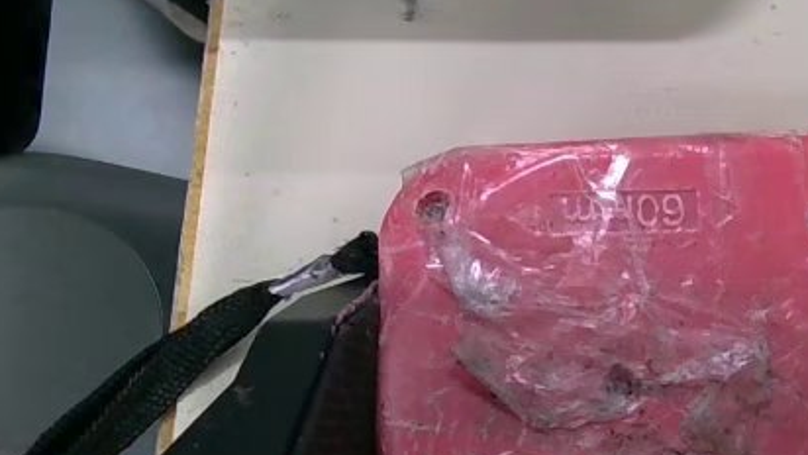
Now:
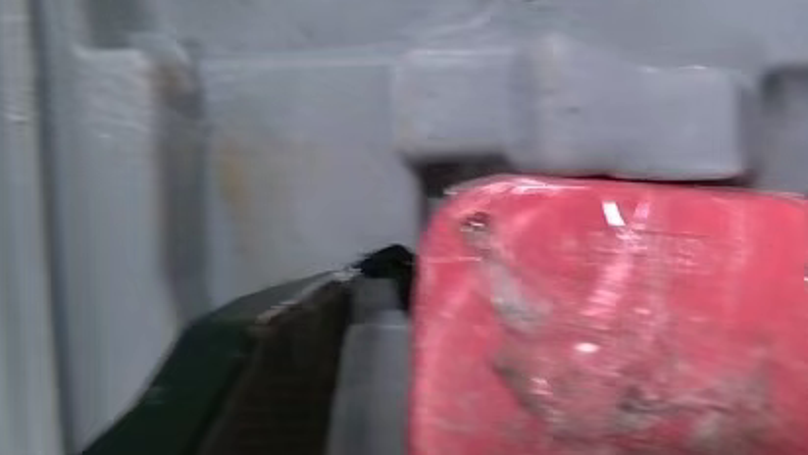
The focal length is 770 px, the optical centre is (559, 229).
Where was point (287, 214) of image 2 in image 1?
out of view
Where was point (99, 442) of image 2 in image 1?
on the gripper
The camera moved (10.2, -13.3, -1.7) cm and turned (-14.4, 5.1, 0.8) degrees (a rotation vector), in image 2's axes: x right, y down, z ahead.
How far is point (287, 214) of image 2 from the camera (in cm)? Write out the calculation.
Match in image 1: out of view, so can't triangulate
Depth by eye: about 10.7 cm
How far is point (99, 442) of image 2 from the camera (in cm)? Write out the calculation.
Match in image 1: it moves with the camera, so can't triangulate
Depth by eye: about 6.1 cm
